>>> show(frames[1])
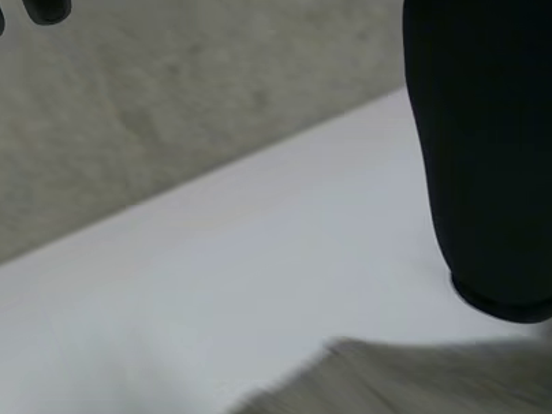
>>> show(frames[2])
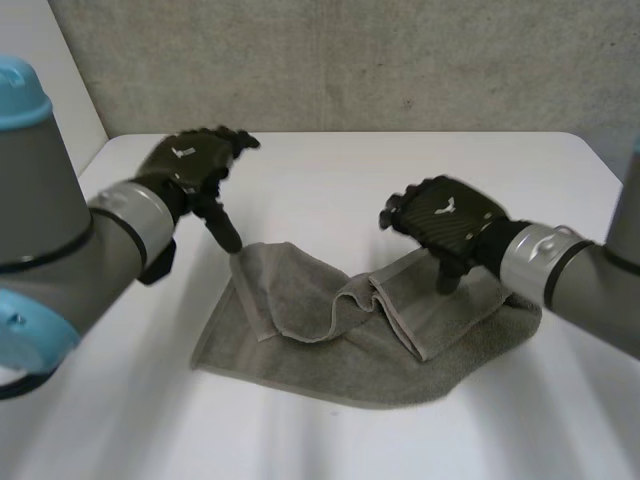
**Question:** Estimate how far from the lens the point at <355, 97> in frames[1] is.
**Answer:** Its depth is about 86 cm.

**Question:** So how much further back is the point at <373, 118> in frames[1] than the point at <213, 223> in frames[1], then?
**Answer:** 19 cm farther.

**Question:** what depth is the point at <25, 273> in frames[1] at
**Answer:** 60 cm or so.

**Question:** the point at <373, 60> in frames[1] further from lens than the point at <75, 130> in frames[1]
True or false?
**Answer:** true

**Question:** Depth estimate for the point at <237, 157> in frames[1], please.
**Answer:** Roughly 77 cm.

